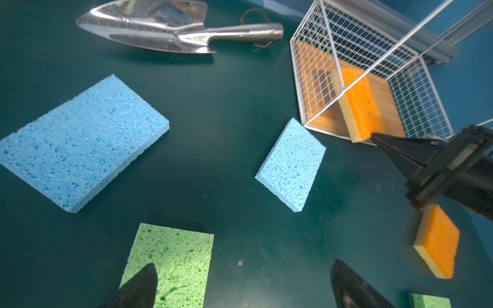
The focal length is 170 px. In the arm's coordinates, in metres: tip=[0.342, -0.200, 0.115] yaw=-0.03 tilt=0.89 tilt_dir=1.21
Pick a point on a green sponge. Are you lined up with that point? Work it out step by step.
Green sponge: pixel (173, 261)
Going straight down, the gripper lands at: (210, 255)
Offset right in the image: about -0.032 m
Offset up in the image: about -0.004 m
Image right, in the arm's axes = (cos(yaw), sin(yaw)) = (cos(-0.03), sin(-0.03)) = (1.000, -0.030)
Image up, in the arm's axes = (-sin(yaw), cos(yaw)) = (0.030, 1.000)
Move = offset right * image right + offset up * image up = -0.032 * (1.000, -0.030) + (-0.004) * (0.030, 1.000) = (-0.032, -0.003) m
New position = tip + move = (0.342, -0.200) + (-0.032, -0.003) = (0.310, -0.203) m
Length of the move = sqrt((-0.032)^2 + (-0.003)^2) = 0.032 m
Lined up (within 0.02 m)? 0.032 >= 0.02, so no
